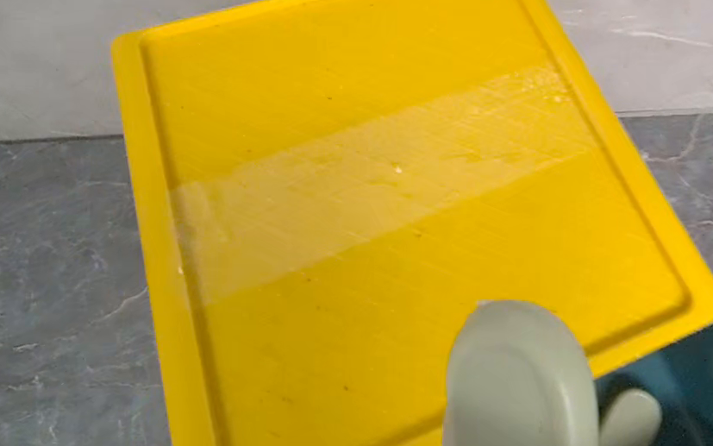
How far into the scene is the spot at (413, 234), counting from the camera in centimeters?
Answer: 21.3
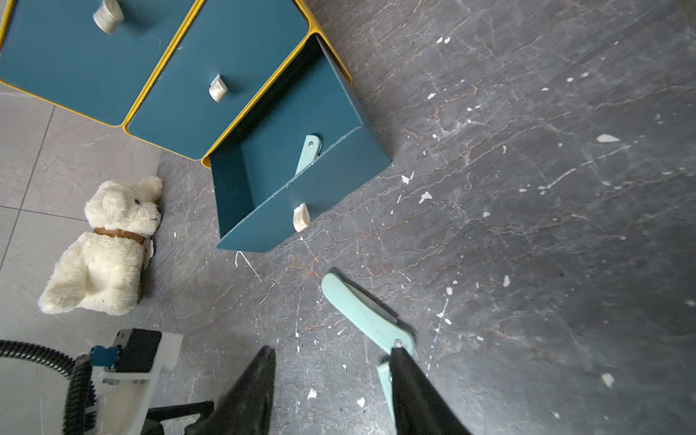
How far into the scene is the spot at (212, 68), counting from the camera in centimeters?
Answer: 21.3
